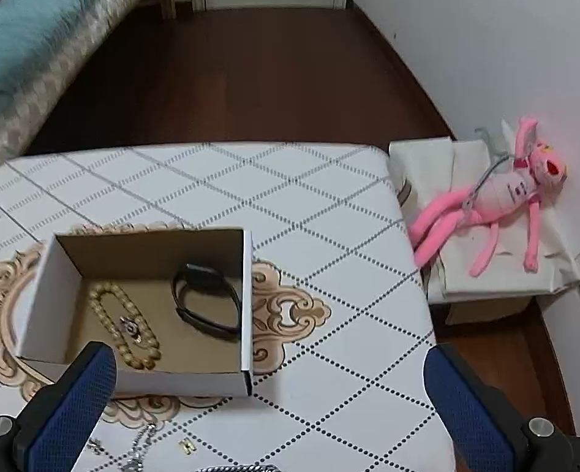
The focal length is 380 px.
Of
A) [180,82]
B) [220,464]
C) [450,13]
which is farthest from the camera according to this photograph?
[180,82]

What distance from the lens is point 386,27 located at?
153.1 centimetres

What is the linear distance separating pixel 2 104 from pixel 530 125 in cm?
104.8

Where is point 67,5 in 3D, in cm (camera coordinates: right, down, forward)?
(-51.4, -54.6, 65.1)

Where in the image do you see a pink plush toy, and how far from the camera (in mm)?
[499, 196], 699 mm

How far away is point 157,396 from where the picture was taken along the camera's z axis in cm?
27.4

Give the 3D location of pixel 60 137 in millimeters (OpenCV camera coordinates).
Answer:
(-823, -361, 1147)

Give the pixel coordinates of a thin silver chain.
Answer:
(135, 463)

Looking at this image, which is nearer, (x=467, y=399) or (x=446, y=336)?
(x=467, y=399)

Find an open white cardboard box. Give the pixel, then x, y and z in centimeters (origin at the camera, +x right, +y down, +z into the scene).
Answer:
(46,300), at (-20.0, 5.3, 26.1)

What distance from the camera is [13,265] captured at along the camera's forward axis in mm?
336

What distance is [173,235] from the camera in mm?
295

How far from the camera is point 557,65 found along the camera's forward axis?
588 mm

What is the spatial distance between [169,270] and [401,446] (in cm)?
25.1

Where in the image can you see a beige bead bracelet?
(122, 328)

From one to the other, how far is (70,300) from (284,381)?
0.685 feet

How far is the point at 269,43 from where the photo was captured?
1612mm

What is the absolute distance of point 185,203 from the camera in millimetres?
401

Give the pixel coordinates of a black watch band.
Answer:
(208,294)

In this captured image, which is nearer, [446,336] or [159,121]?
[446,336]

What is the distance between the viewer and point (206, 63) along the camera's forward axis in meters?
1.474

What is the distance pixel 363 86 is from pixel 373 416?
4.530 feet
